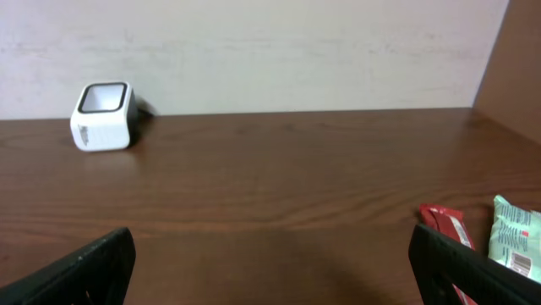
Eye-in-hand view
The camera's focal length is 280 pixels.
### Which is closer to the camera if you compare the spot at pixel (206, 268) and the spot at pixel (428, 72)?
spot at pixel (206, 268)

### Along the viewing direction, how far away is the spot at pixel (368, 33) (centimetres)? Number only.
56.1

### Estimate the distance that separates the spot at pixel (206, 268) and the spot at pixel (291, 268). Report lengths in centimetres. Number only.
8.6

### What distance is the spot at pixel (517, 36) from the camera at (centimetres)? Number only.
54.2

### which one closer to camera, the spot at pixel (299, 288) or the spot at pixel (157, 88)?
spot at pixel (299, 288)

